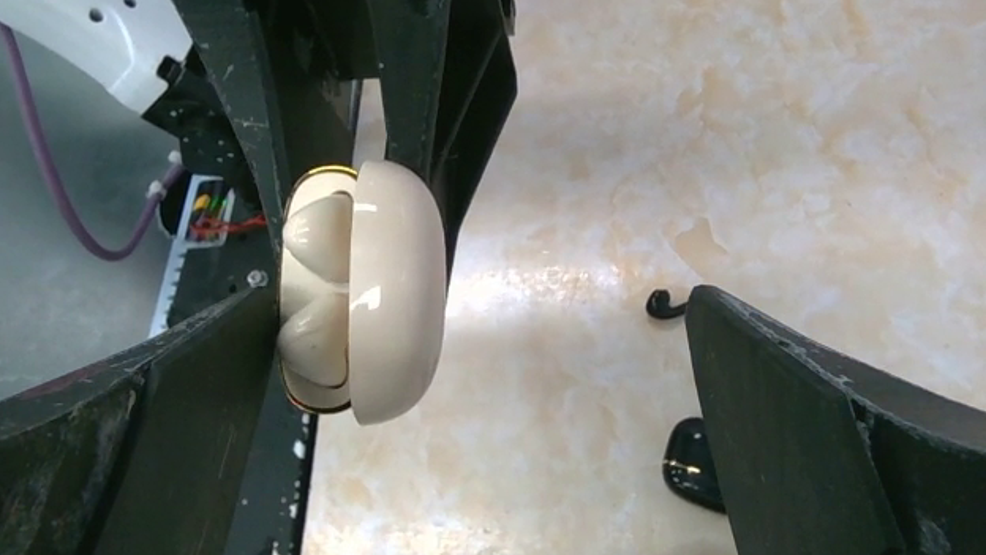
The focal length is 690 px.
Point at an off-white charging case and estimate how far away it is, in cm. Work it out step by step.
Position in the image: (362, 253)
Edges: (356, 417), (369, 162)
Size in the image = √((369 − 356)² + (417 − 162)²) = 255 px
Actual size ≈ 5.0 cm
Depth = focal length × actual size / size in the image = 690 × 5.0 / 255 = 13.5 cm
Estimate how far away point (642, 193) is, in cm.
46.0
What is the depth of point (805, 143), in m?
0.454
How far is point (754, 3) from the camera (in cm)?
52.0
